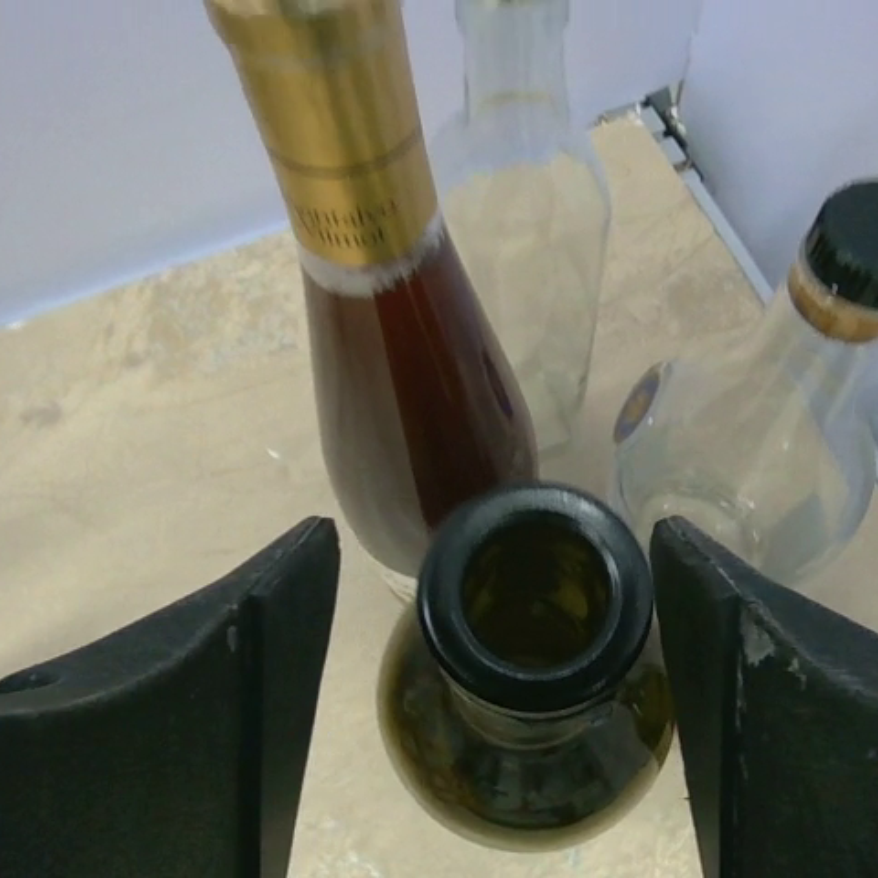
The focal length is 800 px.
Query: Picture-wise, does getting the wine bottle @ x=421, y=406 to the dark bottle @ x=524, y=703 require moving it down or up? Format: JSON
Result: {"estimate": "down"}
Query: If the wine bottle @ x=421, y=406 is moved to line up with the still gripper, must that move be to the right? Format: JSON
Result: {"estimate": true}
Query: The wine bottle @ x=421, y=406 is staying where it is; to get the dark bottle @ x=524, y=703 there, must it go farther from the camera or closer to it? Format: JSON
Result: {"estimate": "farther"}
